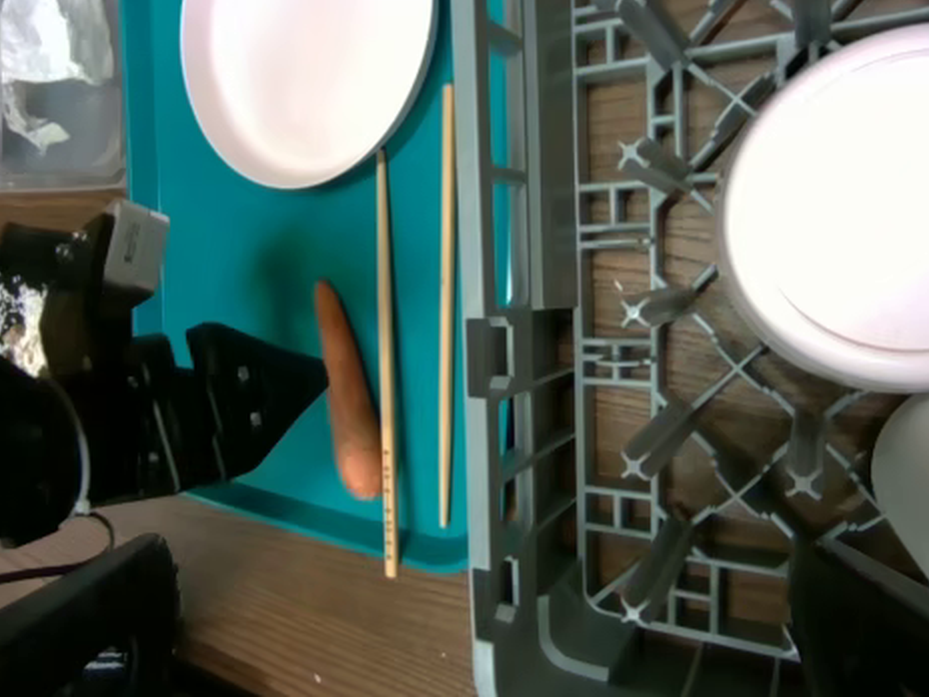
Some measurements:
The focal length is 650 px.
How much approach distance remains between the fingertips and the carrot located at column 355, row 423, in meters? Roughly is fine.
0.24 m

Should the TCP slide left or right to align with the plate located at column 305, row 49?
left

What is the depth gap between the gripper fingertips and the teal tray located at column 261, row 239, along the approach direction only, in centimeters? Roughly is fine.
33 cm

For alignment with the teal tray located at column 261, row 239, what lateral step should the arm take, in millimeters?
left: 146 mm

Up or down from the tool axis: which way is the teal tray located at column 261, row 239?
down

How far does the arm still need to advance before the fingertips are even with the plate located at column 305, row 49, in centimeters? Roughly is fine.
34 cm

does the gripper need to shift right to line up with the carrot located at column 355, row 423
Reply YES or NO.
NO

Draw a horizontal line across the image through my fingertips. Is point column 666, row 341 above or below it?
above

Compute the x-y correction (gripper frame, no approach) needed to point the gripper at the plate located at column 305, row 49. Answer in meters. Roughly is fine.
left: 0.11 m, up: 0.07 m

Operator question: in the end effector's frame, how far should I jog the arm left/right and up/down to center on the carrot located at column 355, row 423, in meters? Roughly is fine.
left: 0.07 m, down: 0.13 m

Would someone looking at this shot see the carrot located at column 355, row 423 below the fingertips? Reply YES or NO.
NO

